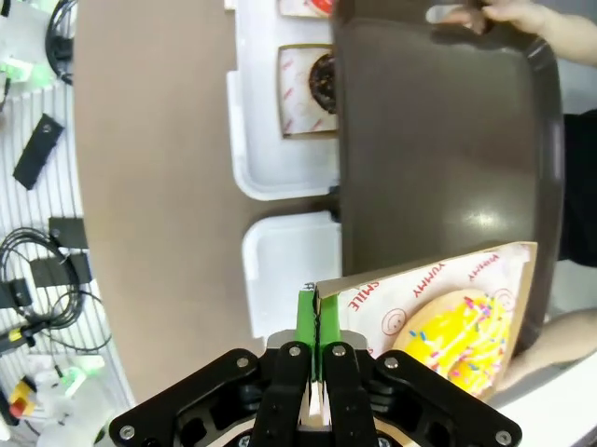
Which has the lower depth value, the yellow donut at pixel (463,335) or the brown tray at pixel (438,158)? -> yellow donut
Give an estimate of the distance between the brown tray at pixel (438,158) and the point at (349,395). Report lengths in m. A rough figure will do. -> 0.28
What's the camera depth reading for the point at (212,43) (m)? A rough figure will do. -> 0.42
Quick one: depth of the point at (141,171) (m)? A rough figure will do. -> 0.44
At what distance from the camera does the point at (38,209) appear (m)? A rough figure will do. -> 0.55
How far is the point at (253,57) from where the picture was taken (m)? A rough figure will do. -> 0.43
